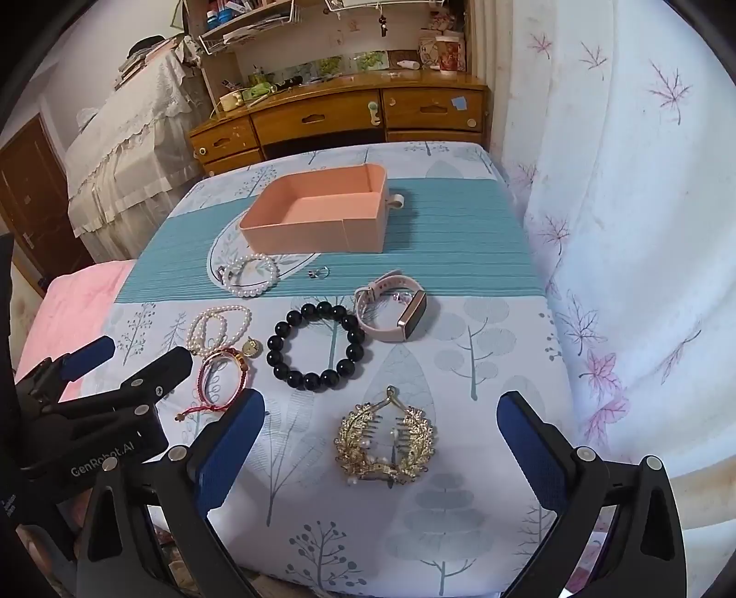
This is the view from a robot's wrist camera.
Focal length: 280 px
- How far away from the viewer does the surface at column 287, row 175 sit in cm? Tell me briefly.
- Looks like 36.6 centimeters.
- How far away from the viewer does the surface at column 351, row 227 sit in cm? Tell me briefly.
- Looks like 28.4 centimeters.
- How far away from the viewer does the surface at column 258, row 539 sit in cm? Tell me briefly.
- Looks like 15.8 centimeters.
- How far away from the viewer does the surface at column 472, row 442 sit in cm? Tell me briefly.
- Looks like 19.0 centimeters.
